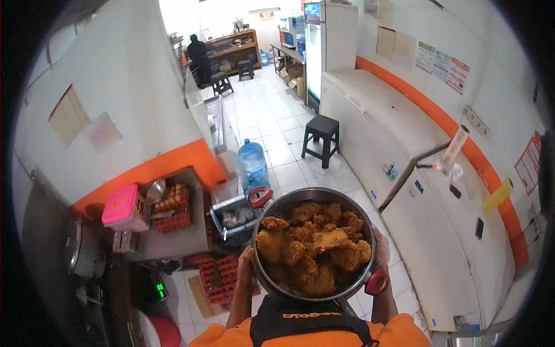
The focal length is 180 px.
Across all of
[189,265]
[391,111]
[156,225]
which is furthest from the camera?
[391,111]

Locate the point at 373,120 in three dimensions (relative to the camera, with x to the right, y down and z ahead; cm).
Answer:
(76.2, -45.5, 129.6)

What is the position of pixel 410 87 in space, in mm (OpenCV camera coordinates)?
(1281, -871, 1277)

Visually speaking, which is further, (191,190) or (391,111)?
(391,111)

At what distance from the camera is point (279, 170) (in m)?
2.08

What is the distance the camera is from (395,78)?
1.45 m

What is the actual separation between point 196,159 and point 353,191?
1530 millimetres

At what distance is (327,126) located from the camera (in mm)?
1788

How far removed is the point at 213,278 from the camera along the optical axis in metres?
0.97

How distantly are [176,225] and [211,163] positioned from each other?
0.50 metres

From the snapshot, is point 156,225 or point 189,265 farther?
point 189,265

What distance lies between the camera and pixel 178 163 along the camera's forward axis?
1.04m

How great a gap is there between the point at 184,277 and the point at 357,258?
61.85 inches

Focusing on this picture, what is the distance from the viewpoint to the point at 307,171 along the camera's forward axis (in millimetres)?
2050

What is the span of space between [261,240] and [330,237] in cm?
18.0

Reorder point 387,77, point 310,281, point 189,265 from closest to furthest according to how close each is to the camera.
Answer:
1. point 310,281
2. point 189,265
3. point 387,77

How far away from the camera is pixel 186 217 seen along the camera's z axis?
1.02 meters

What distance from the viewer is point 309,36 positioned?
1.85 metres

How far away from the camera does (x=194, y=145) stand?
1039mm

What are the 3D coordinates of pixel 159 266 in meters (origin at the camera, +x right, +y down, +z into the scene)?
(-1.122, 0.838, 1.155)

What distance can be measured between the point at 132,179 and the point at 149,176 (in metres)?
0.15

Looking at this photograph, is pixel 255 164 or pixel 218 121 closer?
pixel 218 121

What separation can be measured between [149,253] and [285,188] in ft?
4.84
